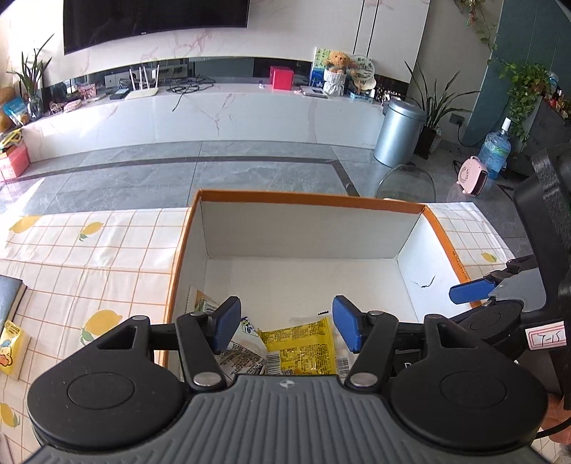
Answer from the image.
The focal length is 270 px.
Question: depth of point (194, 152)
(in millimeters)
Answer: 1374 mm.

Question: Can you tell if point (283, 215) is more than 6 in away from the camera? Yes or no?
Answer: Yes.

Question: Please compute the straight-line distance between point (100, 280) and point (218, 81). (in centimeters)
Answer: 157.9 cm.

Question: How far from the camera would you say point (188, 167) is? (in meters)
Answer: 1.264 m.

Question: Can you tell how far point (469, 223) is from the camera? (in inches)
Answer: 20.3 in.

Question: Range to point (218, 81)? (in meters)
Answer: 1.457 m.

